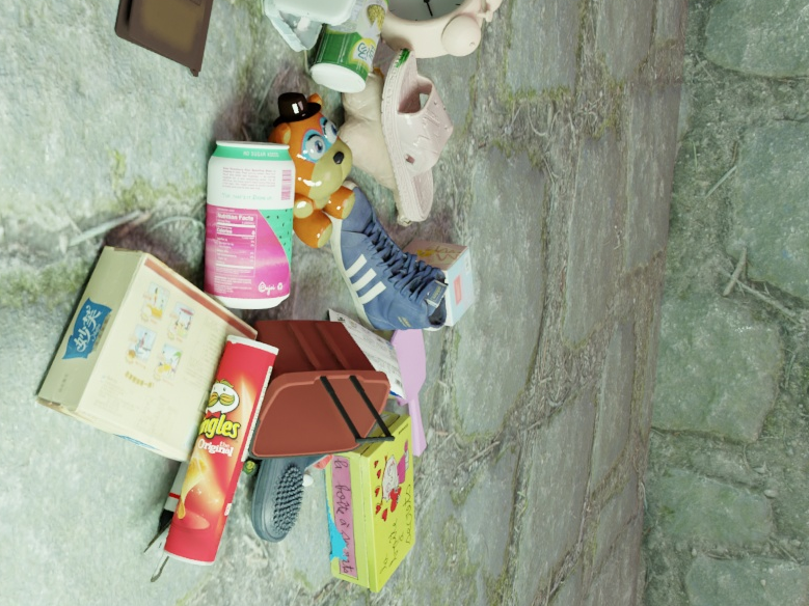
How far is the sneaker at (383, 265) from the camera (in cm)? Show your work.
Edge pixels: (330, 218), (439, 328)
Actual size parallel to the image plane ≈ 20.2 cm
Size in the image = √((439 − 330)² + (328 − 218)²) = 155 px
Focal length ≈ 950 px
Distance = focal length × actual size / size in the image = 950 × 20.2 / 155 = 123.8 cm
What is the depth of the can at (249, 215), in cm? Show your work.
Edge pixels: (251, 141), (245, 310)
Actual size parallel to the image plane ≈ 17.4 cm
Size in the image = √((251 − 245)² + (310 − 141)²) = 169 px
Distance = focal length × actual size / size in the image = 950 × 17.4 / 169 = 97.8 cm
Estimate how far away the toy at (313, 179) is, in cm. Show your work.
Edge pixels: (285, 93), (327, 243)
Actual size parallel to the image plane ≈ 17.6 cm
Size in the image = √((327 − 285)² + (243 − 93)²) = 156 px
Distance = focal length × actual size / size in the image = 950 × 17.6 / 156 = 107.2 cm
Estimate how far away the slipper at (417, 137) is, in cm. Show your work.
Edge pixels: (398, 51), (425, 219)
Actual size parallel to the image plane ≈ 21.3 cm
Size in the image = √((425 − 398)² + (219 − 51)²) = 170 px
Distance = focal length × actual size / size in the image = 950 × 21.3 / 170 = 119.0 cm
